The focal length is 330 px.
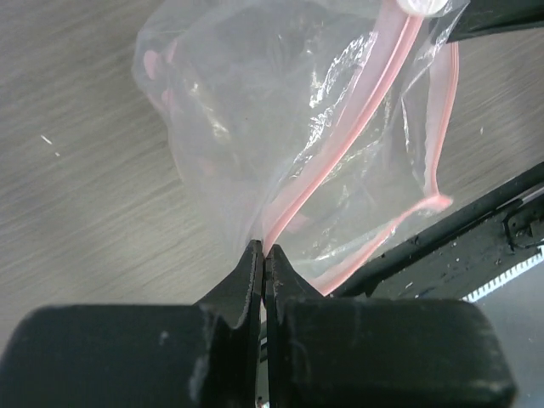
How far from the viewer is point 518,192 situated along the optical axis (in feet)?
1.710

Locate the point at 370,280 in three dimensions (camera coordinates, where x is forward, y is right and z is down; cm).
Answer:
(50.3, 14.7, 11.3)

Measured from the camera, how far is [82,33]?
0.337 metres

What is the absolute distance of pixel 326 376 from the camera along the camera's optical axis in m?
0.030

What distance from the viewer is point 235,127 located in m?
0.376

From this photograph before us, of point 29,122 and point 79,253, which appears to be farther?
point 79,253

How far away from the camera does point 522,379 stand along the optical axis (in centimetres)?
62.9

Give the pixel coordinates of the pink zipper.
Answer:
(348, 136)

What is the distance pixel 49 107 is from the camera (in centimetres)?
34.7

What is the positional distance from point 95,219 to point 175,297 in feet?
0.451

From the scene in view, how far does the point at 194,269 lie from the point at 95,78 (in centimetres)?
24.6

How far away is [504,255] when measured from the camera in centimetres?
53.5

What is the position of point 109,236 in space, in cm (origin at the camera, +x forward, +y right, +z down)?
(39.4, -19.4, 3.7)

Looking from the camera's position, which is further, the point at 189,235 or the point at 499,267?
the point at 499,267

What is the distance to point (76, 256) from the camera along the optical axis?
39.1 cm

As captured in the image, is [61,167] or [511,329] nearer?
[61,167]

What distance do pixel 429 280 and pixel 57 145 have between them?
1.753 ft

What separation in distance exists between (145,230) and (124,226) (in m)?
0.025
